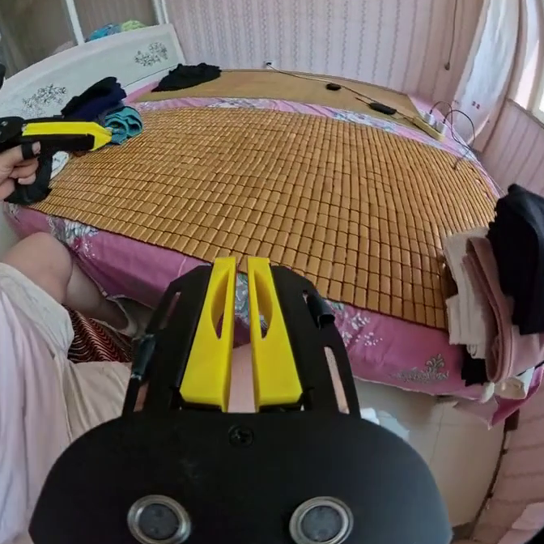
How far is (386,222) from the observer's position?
530mm

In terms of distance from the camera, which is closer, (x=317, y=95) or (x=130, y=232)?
(x=130, y=232)

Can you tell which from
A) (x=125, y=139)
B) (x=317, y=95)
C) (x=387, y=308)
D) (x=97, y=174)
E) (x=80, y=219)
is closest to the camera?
(x=387, y=308)

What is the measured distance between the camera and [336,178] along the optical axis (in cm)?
62.0

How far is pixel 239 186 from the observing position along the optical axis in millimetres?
584

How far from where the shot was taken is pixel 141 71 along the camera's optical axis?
117.5 centimetres

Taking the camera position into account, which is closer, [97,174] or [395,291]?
[395,291]

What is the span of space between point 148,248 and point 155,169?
1.133ft

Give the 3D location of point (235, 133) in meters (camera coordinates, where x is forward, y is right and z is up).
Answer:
(0.769, -0.128, 0.531)

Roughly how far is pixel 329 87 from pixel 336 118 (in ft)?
2.01

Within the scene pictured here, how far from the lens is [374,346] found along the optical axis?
15.62 inches

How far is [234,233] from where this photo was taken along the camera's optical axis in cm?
49.2

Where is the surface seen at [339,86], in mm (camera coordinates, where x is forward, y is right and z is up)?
(1209, 506, 1246)

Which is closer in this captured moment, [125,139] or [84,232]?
[84,232]

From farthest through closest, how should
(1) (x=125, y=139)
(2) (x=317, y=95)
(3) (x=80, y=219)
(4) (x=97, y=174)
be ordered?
(2) (x=317, y=95)
(1) (x=125, y=139)
(4) (x=97, y=174)
(3) (x=80, y=219)

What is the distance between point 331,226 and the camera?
20.19 inches

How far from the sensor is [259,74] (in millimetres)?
1405

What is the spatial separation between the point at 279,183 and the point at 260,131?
358 mm

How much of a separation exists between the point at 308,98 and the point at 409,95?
1160 millimetres

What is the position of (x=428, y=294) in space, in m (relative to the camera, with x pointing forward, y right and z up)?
(0.426, 0.335, -0.051)

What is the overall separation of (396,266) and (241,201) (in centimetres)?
39.6

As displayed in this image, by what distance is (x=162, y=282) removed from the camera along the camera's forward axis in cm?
45.4

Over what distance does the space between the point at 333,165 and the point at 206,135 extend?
50.7 centimetres
